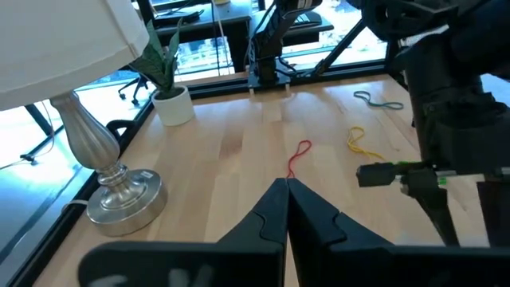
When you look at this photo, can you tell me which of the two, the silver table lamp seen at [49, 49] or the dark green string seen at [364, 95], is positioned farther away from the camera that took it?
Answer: The dark green string.
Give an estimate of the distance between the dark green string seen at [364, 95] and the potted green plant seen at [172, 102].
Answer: 492 mm.
